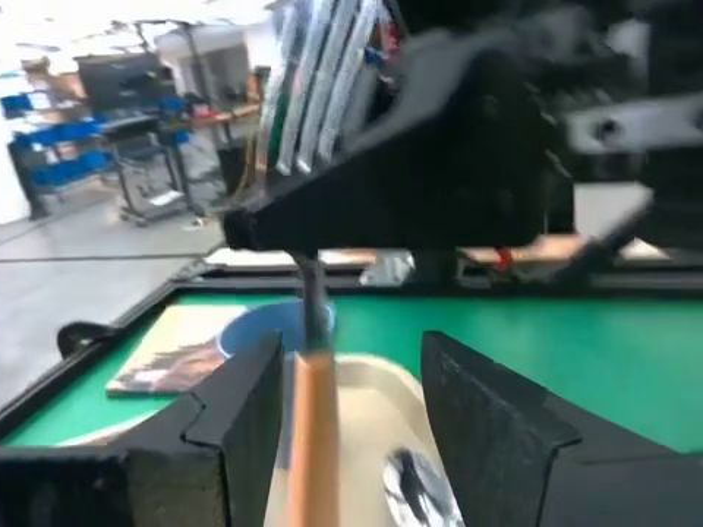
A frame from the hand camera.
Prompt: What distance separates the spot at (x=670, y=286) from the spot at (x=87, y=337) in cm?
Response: ~63.7 centimeters

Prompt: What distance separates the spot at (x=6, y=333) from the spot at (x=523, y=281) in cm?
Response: ~299.2 centimeters

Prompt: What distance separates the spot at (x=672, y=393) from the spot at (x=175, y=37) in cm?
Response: ~544.8 centimeters

